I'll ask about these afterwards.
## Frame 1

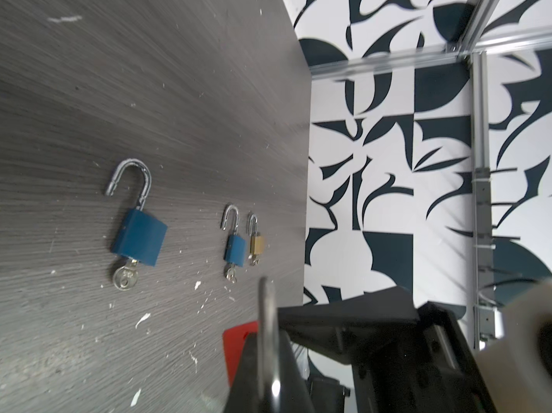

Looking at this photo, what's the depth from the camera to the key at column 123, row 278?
19.4 cm
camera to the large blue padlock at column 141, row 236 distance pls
20.1 cm
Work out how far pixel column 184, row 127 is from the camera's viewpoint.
26.5 cm
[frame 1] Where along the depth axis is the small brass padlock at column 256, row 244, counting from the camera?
42.9 cm
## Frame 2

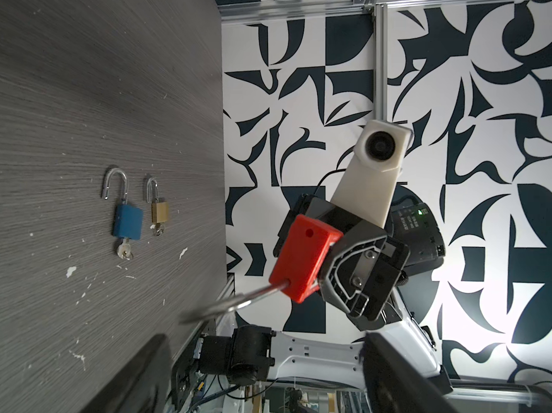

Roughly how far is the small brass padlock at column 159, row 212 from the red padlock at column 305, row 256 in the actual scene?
29.9 cm
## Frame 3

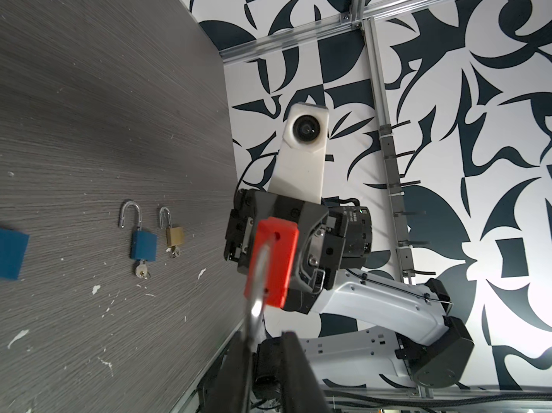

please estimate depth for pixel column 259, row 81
83.5 cm
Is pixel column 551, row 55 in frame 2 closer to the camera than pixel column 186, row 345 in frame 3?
nope
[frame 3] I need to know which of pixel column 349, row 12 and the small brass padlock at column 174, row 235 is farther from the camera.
pixel column 349, row 12
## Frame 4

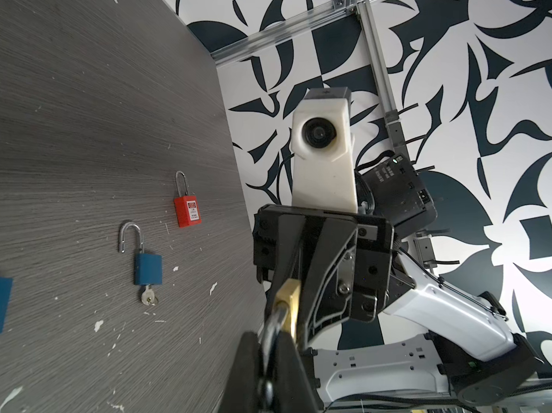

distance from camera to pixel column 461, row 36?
68.8 cm
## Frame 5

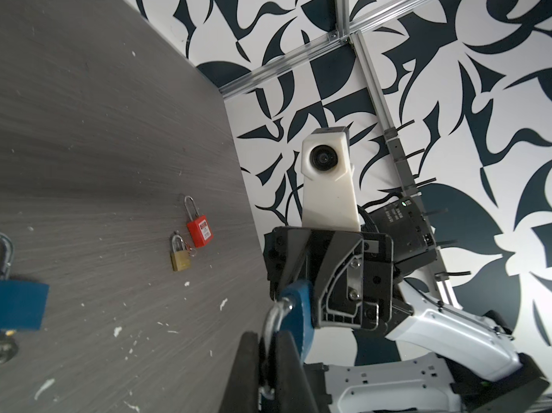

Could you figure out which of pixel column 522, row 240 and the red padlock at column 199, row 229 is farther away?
pixel column 522, row 240
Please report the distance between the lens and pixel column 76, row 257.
26.0 cm
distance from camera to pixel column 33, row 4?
28.7 cm
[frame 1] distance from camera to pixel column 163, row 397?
24.9 cm
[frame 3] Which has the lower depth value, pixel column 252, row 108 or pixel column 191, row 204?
pixel column 191, row 204
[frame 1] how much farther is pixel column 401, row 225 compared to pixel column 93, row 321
58.1 cm
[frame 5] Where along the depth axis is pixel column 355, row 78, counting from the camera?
79.1 cm
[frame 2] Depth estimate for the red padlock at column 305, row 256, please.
13.1 cm
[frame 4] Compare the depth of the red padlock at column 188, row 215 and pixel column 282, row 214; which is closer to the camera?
pixel column 282, row 214
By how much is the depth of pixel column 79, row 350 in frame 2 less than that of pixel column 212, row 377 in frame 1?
9.1 cm
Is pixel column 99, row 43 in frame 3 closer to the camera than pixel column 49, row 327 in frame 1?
nope
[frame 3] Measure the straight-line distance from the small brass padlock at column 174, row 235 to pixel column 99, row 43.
26.9 cm
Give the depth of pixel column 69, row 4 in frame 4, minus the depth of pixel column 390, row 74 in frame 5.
-47.3 cm
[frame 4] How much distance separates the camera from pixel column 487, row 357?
34.6 cm
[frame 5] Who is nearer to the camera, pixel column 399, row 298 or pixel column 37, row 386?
pixel column 37, row 386
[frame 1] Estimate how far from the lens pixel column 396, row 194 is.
77.0 cm
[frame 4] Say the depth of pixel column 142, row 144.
36.6 cm
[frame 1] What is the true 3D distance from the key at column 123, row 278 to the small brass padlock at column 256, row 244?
24.9 cm
